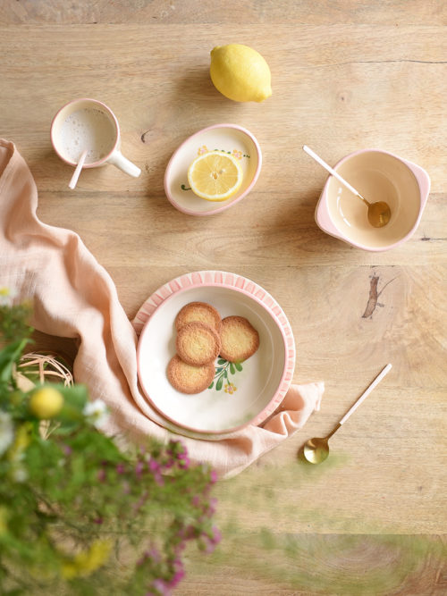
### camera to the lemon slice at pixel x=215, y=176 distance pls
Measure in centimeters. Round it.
93

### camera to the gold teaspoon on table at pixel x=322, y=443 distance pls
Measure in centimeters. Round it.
98

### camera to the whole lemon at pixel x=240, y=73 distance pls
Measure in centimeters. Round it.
92

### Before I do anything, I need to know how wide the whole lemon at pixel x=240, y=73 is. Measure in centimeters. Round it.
6

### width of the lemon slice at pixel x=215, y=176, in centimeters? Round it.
6

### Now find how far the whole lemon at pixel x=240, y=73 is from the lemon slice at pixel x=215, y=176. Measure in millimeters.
115

